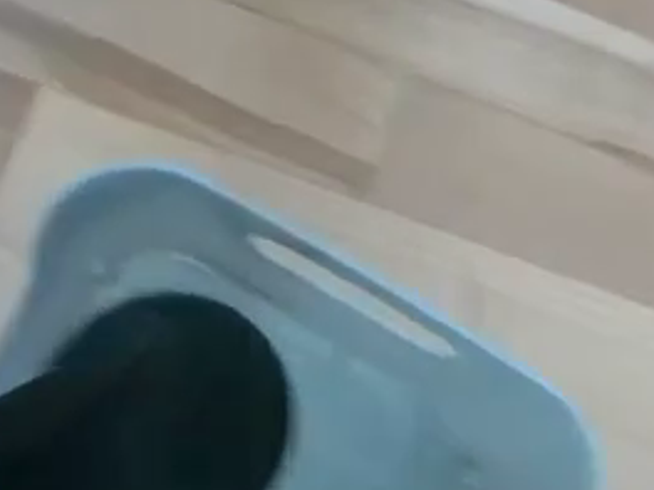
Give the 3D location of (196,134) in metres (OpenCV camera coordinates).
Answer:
(-0.041, -0.036, 0.260)

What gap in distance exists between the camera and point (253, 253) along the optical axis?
0.252 meters

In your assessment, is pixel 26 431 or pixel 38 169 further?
pixel 38 169

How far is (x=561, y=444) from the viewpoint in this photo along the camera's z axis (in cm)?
19.0

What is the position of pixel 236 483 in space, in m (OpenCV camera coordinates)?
(-0.016, 0.044, 0.149)

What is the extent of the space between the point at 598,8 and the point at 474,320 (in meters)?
0.124

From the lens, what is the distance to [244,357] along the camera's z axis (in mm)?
151

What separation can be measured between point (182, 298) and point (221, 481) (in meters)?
0.034

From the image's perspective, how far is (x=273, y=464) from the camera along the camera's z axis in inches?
5.93

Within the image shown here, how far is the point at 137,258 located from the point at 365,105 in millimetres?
90

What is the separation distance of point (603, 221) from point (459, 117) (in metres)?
0.063

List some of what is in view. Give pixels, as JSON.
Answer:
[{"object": "black round cap", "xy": [172, 421]}]

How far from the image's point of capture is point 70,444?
3.19 inches

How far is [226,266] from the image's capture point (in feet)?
0.830

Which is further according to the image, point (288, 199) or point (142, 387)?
point (288, 199)

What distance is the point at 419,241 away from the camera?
268 mm

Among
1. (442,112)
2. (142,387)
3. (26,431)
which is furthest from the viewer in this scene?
(442,112)

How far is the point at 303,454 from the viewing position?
0.253m
